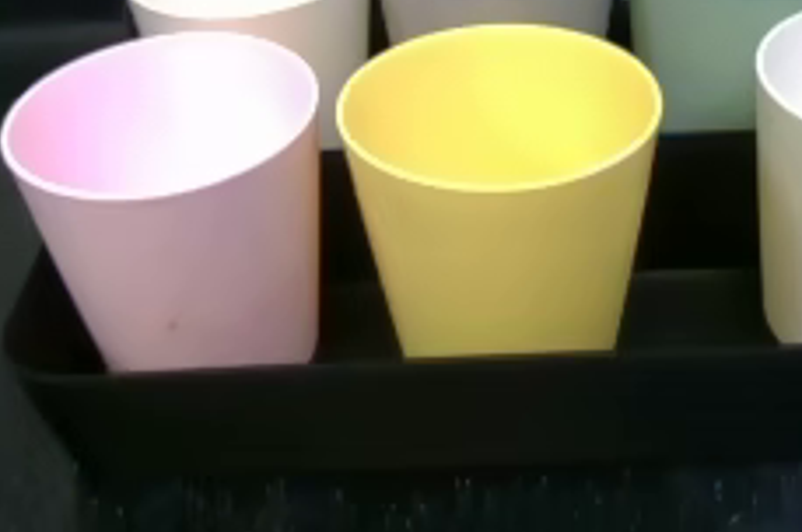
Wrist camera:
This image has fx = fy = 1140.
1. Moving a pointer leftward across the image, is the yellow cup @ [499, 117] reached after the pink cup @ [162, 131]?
No
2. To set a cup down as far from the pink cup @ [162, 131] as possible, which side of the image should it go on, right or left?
Right
